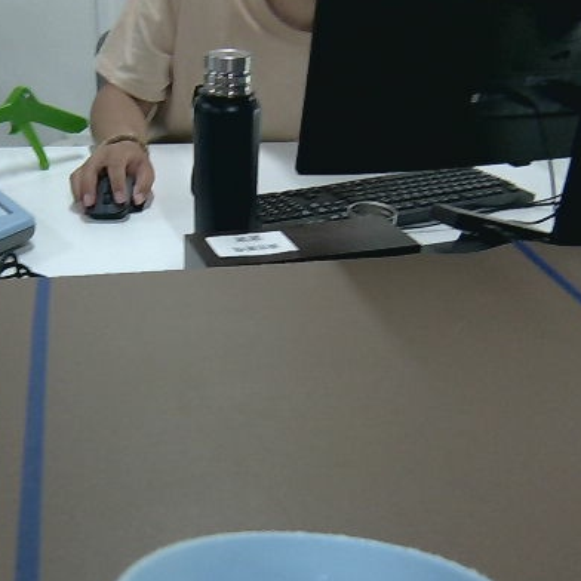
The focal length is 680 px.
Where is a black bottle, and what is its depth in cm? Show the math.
Position in the image: (227, 113)
Edges: (194, 142), (258, 142)
Apparent size = 258 - 194 = 64 px
True size ≈ 6.0 cm
Depth = focal length · true size / apparent size = 680 · 6.0 / 64 = 63.8 cm
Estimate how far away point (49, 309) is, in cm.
48.8
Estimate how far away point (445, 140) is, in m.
0.695
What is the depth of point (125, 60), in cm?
98.3
